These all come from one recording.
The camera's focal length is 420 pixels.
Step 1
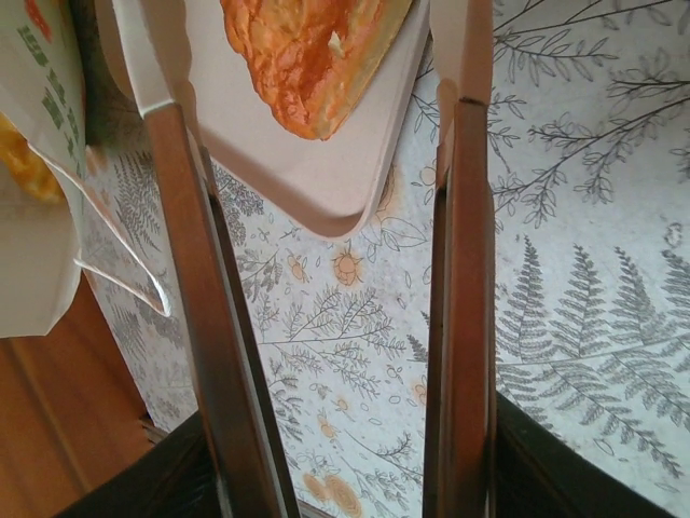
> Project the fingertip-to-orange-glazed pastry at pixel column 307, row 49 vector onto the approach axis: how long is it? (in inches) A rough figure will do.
Approx. 4 in.
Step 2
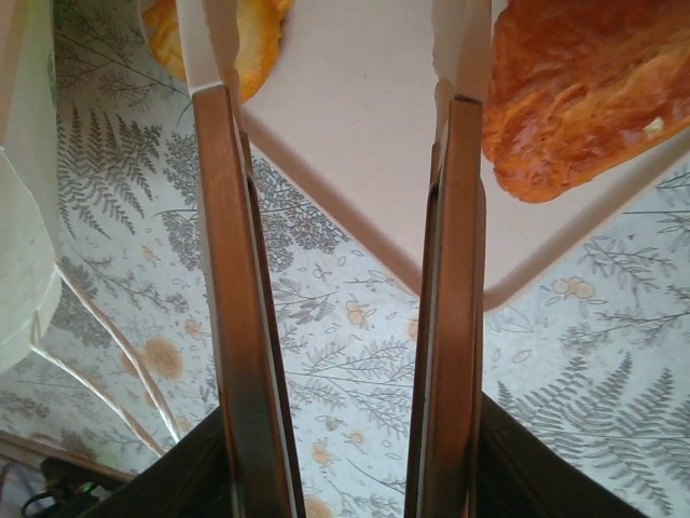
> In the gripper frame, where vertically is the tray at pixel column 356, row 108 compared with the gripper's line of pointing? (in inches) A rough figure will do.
Up by 2 in.
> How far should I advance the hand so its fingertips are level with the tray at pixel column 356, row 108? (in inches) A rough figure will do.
Approx. 6 in.
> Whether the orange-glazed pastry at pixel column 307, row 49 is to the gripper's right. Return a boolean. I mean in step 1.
False
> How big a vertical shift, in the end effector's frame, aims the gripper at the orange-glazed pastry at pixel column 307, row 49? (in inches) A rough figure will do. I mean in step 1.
Up by 3 in.
